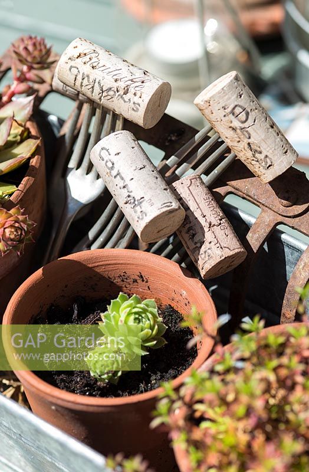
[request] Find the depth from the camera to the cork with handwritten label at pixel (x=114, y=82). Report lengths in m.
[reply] Close to 0.350 m.
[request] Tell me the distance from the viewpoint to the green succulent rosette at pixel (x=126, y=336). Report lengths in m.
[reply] 0.327 m, roughly.
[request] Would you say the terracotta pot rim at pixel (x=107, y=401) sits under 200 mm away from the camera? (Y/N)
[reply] N
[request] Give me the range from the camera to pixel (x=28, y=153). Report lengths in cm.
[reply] That's 37.3 cm.
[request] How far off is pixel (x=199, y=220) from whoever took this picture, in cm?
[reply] Maybe 34.7 cm.
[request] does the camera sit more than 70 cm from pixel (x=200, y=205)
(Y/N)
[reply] N
